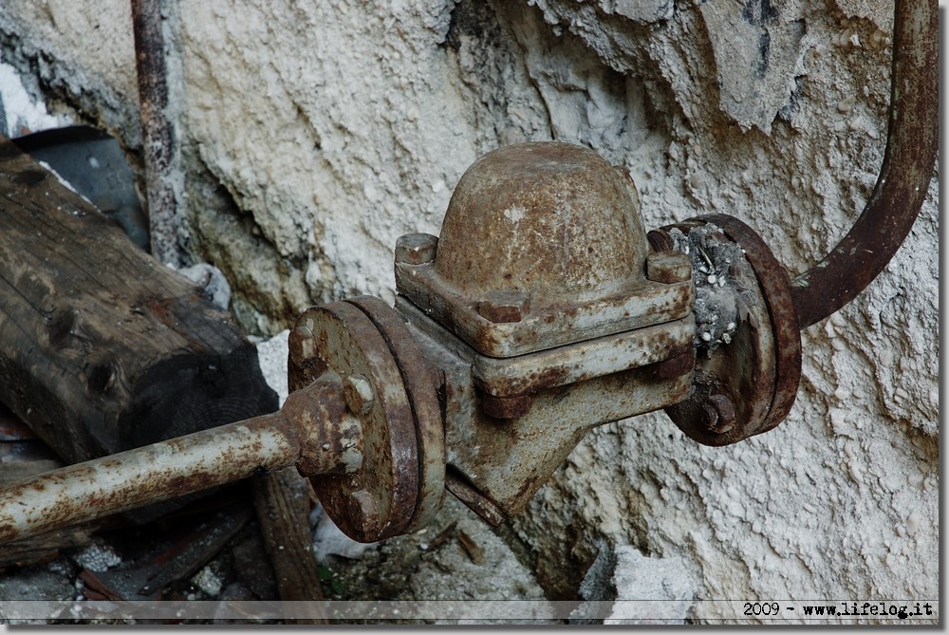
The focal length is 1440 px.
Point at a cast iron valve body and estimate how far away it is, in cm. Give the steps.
Position in the image: (532, 322)
Endpoints: (364, 538), (615, 171)
Apparent size = √((615 − 364)² + (538 − 171)²) = 445 px
True size ≈ 20.5 cm
Distance from the camera = focal length × true size / apparent size = 1440 × 20.5 / 445 = 66.3 cm
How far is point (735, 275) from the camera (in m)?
0.71
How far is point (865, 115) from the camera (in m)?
0.79
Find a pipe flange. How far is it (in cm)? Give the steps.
Position in the image: (376, 414)
Endpoints: (336, 302), (389, 535)
Apparent size = √((389 − 336)² + (535 − 302)²) = 239 px
True size ≈ 10.9 cm
Distance from the camera = focal length × true size / apparent size = 1440 × 10.9 / 239 = 65.7 cm
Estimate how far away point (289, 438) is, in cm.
66.0
